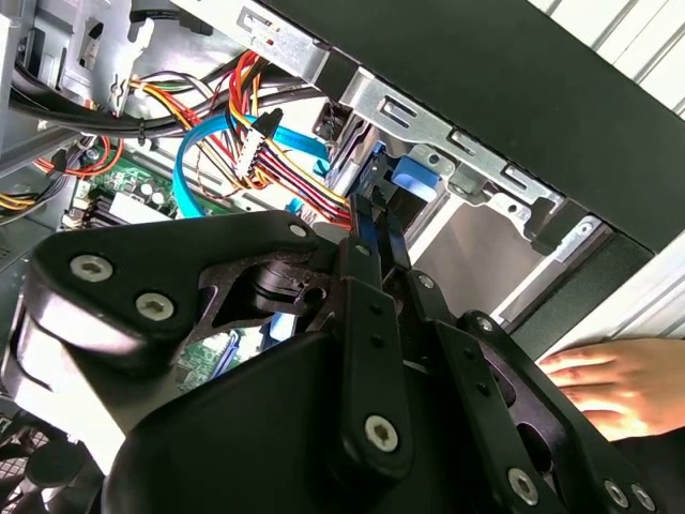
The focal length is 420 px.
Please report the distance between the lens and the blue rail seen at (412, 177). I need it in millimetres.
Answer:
147
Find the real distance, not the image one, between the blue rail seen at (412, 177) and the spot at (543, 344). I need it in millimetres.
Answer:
86
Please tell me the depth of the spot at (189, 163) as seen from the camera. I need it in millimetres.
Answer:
305
